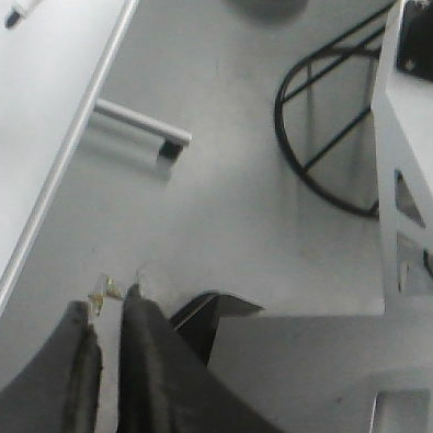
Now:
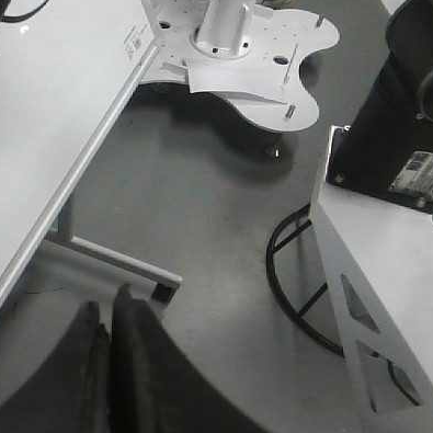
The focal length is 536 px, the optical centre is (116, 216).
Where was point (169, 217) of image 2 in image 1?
[176, 66]
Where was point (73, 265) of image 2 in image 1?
hidden
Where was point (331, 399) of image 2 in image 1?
[328, 247]
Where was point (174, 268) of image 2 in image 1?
[181, 122]
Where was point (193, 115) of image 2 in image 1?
out of view
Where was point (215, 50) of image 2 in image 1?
out of view
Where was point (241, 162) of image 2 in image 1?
[254, 0]
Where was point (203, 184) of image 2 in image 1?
[212, 27]
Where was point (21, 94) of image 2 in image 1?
out of view
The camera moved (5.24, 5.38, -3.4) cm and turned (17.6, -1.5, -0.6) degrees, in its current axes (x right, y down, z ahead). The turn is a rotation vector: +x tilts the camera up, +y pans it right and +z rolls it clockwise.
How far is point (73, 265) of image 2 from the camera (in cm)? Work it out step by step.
In image 1: hidden, so can't triangulate
Depth ≈ 140.1 cm
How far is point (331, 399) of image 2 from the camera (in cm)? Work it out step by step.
In image 1: (328, 247)
Lens distortion: small
Without the rotation = (328, 247) rotated by (-17.6, 1.5, 0.6) degrees = (359, 425)
Disparity in x = 359 - 331 = 28 px
Pixels from centre = 359 - 116 = 243 px
Depth = (focal length × move right - pixels from centre × move ahead) / disparity = (536 × 5.24 - 243 × (-3.4)) / 28 = (2808.64 - (-826.2)) / 28 = 3634.84 / 28 = 129.8 cm
